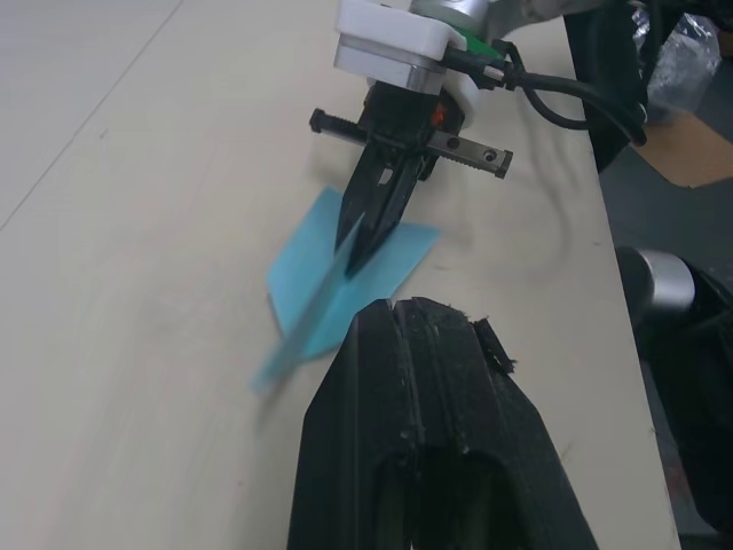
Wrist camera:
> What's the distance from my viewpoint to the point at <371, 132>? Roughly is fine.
225 mm
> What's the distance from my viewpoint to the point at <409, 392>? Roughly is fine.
64 mm
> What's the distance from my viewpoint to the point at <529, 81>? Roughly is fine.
179 mm
